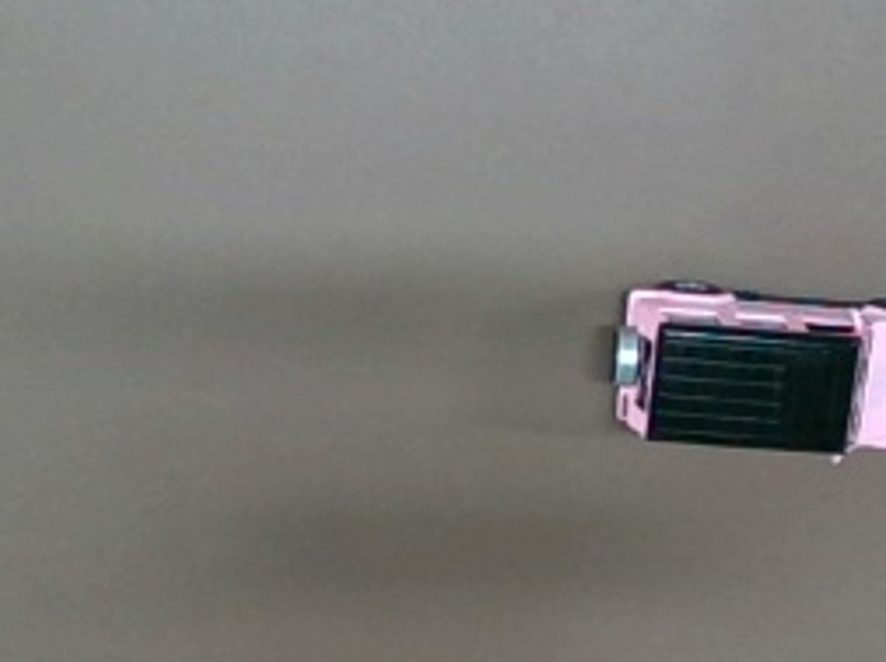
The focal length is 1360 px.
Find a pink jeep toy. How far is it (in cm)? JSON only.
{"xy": [754, 373], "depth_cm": 46.2}
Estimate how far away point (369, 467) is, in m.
0.516
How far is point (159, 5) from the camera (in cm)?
47.4
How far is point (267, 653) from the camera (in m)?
0.532
